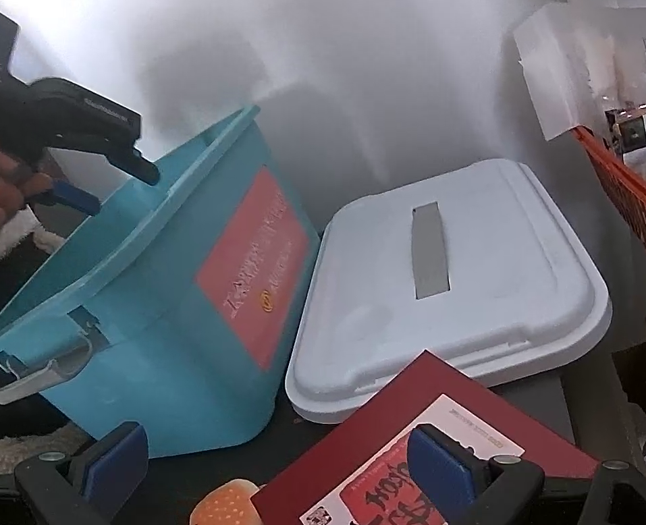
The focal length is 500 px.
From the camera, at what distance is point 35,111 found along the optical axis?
0.23m

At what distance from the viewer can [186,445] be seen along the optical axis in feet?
1.02

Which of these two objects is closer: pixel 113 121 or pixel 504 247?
pixel 113 121

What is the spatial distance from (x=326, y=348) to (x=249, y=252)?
87 millimetres

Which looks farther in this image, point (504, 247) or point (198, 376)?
point (504, 247)

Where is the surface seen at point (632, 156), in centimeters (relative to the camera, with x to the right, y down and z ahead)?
(19.2, -7.0, 26.5)

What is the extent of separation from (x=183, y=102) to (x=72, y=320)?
355 mm

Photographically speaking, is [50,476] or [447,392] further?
[447,392]

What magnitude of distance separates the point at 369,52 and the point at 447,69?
0.08 meters

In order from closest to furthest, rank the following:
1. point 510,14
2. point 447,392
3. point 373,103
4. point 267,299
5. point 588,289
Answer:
point 447,392 → point 588,289 → point 267,299 → point 510,14 → point 373,103

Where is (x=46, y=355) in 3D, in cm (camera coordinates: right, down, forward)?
(-16.5, 5.3, 26.6)

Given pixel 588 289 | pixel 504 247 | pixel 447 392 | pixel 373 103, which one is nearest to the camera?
pixel 447 392

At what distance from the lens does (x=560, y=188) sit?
516 millimetres

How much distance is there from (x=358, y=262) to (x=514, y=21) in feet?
0.97

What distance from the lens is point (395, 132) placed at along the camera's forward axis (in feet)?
1.69

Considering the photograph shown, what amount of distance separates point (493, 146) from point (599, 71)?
166 millimetres

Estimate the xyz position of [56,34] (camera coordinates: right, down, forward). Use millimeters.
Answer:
(-302, -276, 485)

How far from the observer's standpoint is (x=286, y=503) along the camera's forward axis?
19.4 cm

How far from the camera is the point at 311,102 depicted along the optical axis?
20.08 inches

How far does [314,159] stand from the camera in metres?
0.54

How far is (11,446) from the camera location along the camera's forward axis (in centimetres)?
30.3

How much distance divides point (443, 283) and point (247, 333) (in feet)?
0.42

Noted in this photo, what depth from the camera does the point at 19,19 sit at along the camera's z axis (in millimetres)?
474
